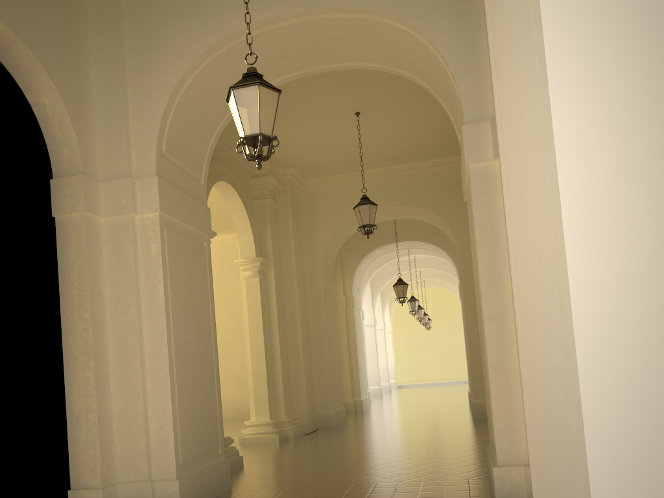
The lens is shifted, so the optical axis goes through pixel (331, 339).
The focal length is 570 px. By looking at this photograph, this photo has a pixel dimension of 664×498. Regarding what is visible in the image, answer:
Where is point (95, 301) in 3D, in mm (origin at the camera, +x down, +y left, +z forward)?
(-435, 2725, 6547)

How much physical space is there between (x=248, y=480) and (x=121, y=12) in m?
6.41

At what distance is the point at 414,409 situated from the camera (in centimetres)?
1868

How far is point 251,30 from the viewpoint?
666cm

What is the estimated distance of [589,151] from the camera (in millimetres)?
1499

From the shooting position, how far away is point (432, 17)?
6.12 metres

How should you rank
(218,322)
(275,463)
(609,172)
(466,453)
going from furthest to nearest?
(218,322), (275,463), (466,453), (609,172)

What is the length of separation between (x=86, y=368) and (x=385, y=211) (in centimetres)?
1038

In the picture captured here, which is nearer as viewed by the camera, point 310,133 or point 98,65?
point 98,65

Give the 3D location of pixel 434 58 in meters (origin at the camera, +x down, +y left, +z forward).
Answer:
(-3.17, -1.16, 6.41)

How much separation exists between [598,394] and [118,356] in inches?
241

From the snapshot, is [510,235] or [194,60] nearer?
[510,235]

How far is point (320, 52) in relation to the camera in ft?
24.0

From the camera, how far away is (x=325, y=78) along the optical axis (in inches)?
389

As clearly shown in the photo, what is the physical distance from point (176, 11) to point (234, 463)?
665 cm

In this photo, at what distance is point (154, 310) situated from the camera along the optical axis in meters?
6.72

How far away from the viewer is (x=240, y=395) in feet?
66.3

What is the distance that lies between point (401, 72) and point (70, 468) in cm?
640

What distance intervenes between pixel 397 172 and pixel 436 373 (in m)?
27.4

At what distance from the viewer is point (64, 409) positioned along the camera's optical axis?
6448 millimetres

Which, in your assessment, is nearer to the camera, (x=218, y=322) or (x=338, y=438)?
(x=338, y=438)

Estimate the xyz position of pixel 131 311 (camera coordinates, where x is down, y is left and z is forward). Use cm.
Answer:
(-33, 236, 667)

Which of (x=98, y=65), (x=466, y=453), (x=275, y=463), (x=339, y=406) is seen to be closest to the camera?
(x=98, y=65)
